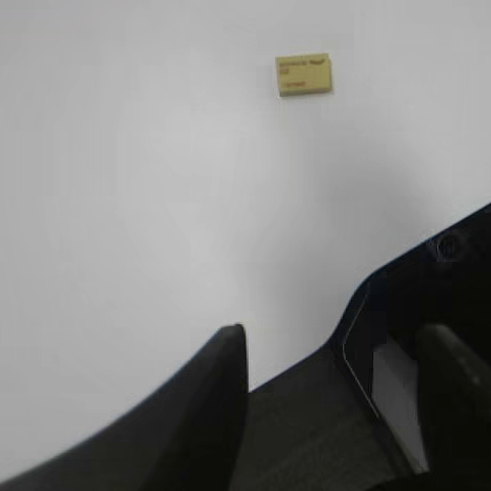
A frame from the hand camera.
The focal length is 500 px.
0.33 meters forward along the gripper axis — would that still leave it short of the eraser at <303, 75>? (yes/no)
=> No
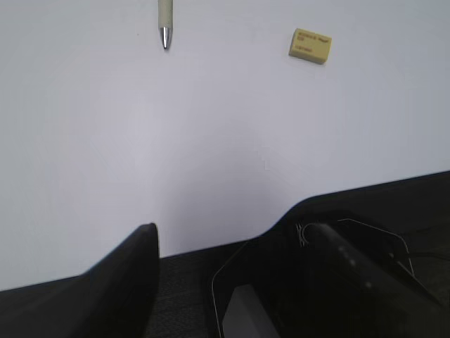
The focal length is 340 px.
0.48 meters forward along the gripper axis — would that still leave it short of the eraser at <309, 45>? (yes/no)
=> No
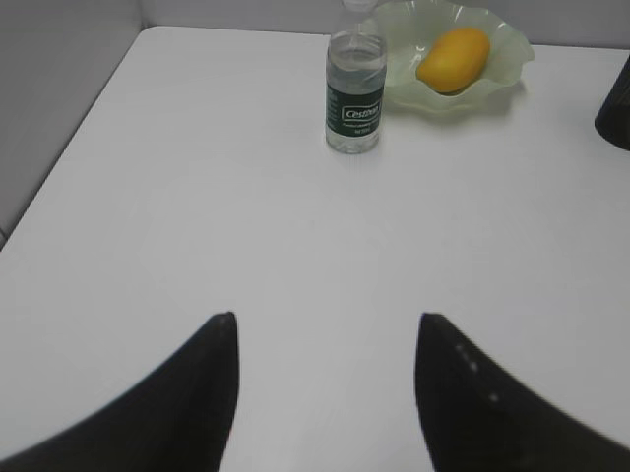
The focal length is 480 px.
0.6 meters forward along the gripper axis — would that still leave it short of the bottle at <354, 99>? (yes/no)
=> No
